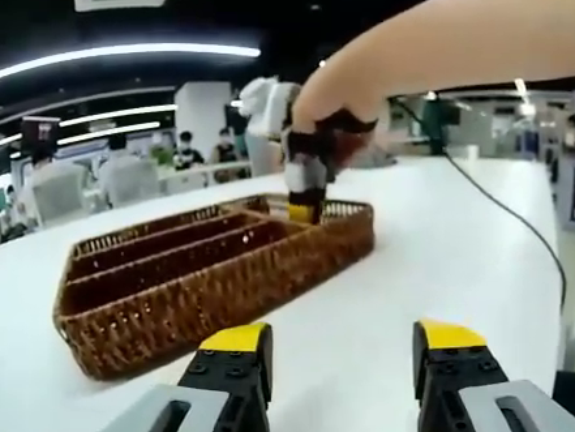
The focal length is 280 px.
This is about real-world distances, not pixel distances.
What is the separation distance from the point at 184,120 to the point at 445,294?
14.939 feet

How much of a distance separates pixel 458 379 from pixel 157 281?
0.843 feet

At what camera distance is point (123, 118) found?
3951 mm

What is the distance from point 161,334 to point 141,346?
0.018 meters

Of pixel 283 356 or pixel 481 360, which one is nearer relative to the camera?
pixel 481 360

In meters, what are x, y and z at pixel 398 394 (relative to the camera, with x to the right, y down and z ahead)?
(0.053, 0.093, 0.112)

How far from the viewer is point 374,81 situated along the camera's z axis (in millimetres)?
218

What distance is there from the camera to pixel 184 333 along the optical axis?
0.180 meters

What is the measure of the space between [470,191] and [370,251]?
407mm

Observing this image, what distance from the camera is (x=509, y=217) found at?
1.094 feet

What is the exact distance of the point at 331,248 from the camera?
270 mm

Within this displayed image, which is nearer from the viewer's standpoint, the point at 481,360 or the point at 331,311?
the point at 481,360

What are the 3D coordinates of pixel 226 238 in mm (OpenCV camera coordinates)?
(-66, 24, 290)

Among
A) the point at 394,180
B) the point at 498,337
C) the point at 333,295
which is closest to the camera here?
the point at 498,337

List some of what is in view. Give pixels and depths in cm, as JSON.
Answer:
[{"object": "white worktop", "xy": [429, 239], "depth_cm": 31.4}]

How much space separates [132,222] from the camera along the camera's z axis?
63.8 centimetres

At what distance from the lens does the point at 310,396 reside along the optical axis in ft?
0.408

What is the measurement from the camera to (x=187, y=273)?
0.265 metres
